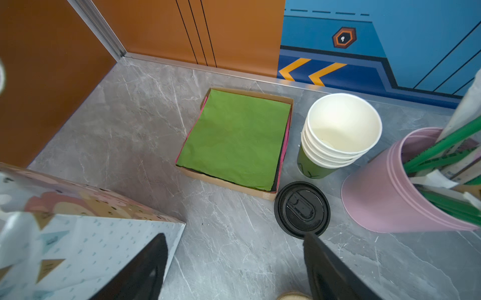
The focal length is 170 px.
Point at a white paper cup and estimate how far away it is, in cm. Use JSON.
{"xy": [343, 125], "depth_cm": 27.0}
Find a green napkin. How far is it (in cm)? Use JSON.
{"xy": [233, 146], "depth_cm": 36.2}
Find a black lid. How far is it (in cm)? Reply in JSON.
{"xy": [301, 204], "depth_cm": 28.7}
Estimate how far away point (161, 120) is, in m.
0.477
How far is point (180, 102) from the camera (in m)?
0.498
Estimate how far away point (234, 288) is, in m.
0.290
